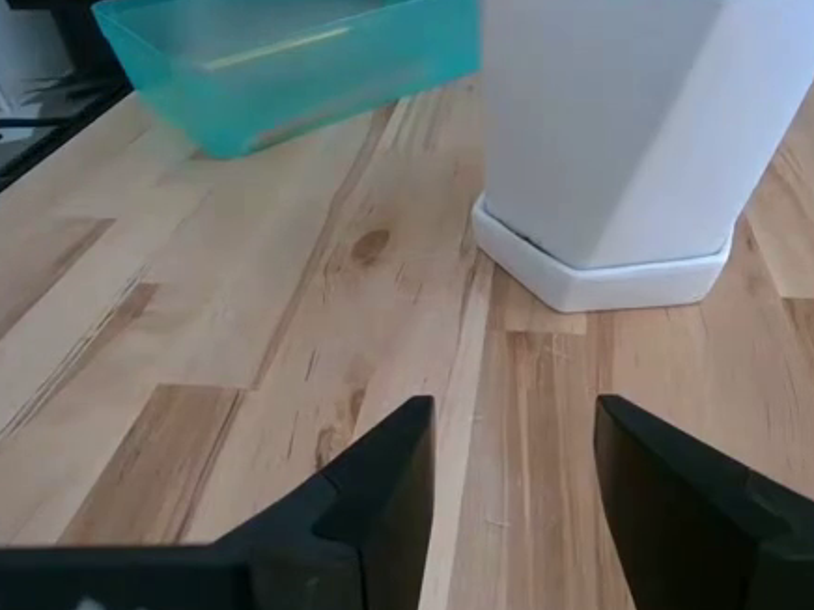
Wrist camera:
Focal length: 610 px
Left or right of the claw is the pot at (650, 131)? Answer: right
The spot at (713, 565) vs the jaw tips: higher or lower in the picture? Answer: lower
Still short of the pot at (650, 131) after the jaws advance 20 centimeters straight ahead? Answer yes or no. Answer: no
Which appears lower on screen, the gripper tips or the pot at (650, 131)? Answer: the gripper tips
